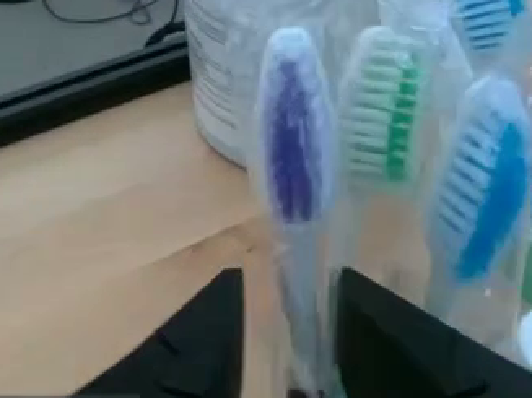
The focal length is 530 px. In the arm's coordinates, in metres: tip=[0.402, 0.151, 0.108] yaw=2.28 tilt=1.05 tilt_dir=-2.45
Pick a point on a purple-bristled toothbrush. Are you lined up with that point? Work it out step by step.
Purple-bristled toothbrush: at (295, 158)
Where the gripper would land, going straight down: (283, 285)
Gap right in the image ≈ 0.000 m
Gap up in the image ≈ 0.009 m
Image right, in the arm's axes = (cos(yaw), sin(yaw)) = (cos(2.28), sin(2.28)) = (-0.651, 0.759)
Image up, in the arm's axes = (-sin(yaw), cos(yaw)) = (-0.759, -0.651)
Move = gap right × image right + gap up × image up = 0.000 × (-0.651, 0.759) + 0.009 × (-0.759, -0.651) = (-0.007, -0.006) m
New position = tip + move = (0.402, 0.151) + (-0.007, -0.006) = (0.395, 0.145) m
Distance to move = √((-0.007)² + (-0.006)²) = 0.009 m
Lined up (within 0.02 m)? 0.009 < 0.02, so yes
